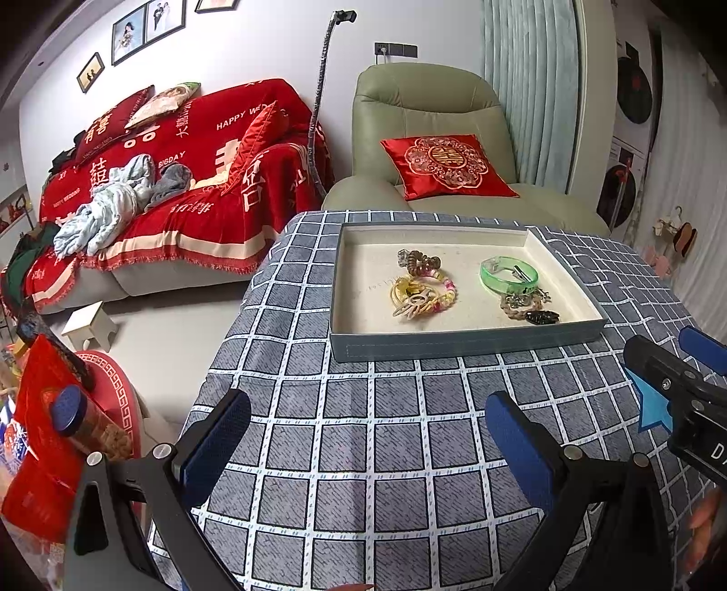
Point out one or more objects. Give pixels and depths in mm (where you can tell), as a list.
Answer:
- grey-blue tray [464, 346]: 227 mm
- red stool [109, 387]
- brown braided bracelet [518, 305]
- red-covered sofa [216, 222]: 839 mm
- dark clip [543, 317]: 254 mm
- green bangle [509, 275]

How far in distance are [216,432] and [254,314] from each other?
0.222m

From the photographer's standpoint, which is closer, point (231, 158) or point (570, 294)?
point (570, 294)

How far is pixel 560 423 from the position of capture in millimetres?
178

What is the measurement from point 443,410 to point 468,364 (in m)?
0.053

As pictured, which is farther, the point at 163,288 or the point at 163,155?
the point at 163,155

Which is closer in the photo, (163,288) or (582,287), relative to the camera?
(582,287)

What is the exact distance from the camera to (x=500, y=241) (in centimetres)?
38.7

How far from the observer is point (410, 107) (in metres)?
1.009

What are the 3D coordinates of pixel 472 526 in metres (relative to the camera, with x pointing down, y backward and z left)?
(0.138, -0.131, -0.067)

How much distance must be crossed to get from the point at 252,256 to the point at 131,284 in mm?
717

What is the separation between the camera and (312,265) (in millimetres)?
352

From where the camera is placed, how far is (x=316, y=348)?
254 mm

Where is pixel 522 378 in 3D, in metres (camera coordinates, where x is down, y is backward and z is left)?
(0.059, -0.217, -0.138)

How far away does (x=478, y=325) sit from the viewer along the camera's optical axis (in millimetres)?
264

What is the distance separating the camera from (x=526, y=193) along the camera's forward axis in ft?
2.877

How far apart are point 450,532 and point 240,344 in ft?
0.775

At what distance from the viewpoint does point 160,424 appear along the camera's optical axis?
0.482m
